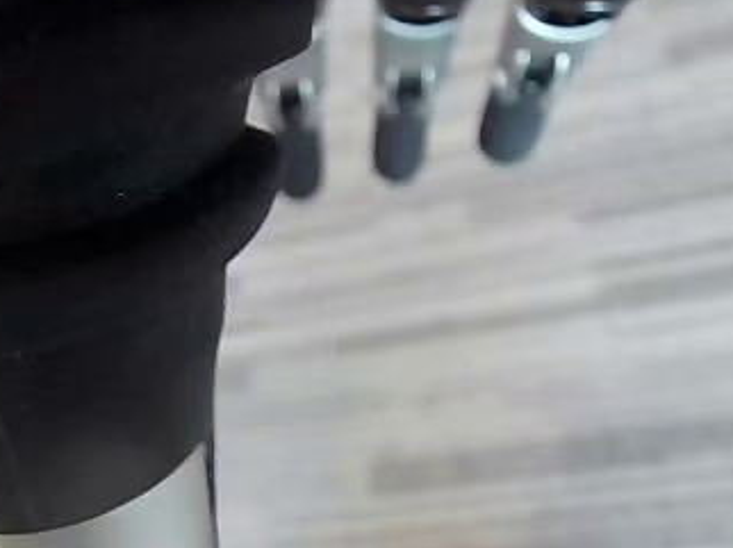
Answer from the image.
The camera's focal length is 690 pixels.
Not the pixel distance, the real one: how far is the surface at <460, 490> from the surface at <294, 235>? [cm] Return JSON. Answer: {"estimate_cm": 27.2}
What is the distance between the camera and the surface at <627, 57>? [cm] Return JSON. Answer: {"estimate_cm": 68.4}
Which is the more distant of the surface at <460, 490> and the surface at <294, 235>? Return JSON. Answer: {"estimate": "surface at <294, 235>"}
